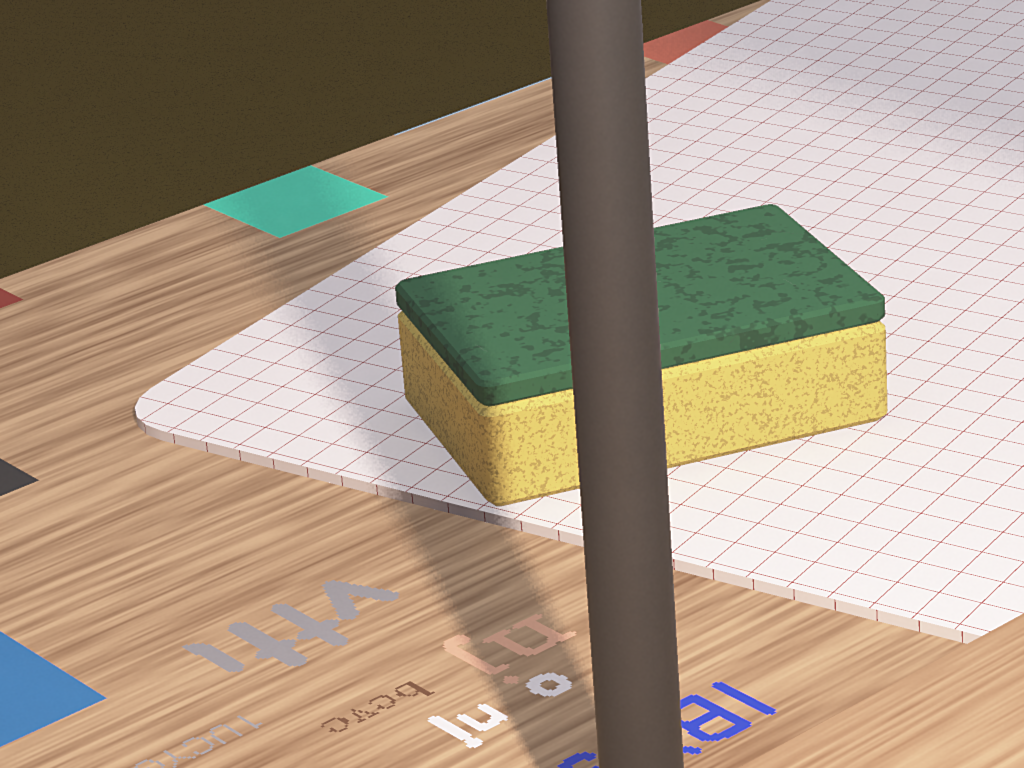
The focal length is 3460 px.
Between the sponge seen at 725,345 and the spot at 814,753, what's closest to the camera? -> The spot at 814,753.
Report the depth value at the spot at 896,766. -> Close to 610 millimetres.
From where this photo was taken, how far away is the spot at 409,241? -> 872 millimetres.
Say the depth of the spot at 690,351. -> That's 736 millimetres.
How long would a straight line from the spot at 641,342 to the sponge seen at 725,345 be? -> Just about 186 millimetres.
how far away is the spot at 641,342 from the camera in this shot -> It's roughly 554 millimetres from the lens.
